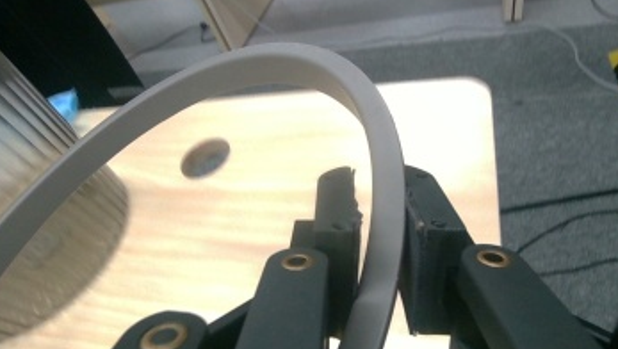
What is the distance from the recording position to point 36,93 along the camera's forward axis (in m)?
0.288

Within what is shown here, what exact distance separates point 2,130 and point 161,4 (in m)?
2.522

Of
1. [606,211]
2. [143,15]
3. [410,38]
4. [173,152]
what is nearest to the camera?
[173,152]

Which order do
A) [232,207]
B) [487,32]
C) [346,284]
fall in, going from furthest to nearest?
[487,32] → [232,207] → [346,284]

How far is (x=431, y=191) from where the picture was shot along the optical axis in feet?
0.289

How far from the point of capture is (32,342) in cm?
29.4

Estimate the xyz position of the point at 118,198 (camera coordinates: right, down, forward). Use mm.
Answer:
(-163, 21, 344)

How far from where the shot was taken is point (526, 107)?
109.0 centimetres

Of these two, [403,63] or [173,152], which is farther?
[403,63]

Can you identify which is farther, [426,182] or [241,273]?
[241,273]

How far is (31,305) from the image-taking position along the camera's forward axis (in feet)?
0.951

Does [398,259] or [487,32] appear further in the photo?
[487,32]

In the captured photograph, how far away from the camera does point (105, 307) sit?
294mm

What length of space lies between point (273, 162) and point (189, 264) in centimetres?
10.5

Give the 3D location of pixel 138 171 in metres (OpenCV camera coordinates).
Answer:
(-0.164, -0.003, 0.385)

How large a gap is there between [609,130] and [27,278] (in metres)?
1.214

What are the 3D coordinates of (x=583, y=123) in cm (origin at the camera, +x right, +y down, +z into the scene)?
(75.0, -13.9, 100.0)

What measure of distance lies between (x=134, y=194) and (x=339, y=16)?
1.611 metres

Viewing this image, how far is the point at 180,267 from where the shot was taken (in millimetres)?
295

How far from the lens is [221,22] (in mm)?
1691

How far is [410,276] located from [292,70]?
0.112 meters

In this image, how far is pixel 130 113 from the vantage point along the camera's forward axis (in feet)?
0.615

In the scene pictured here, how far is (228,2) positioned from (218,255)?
65.99 inches
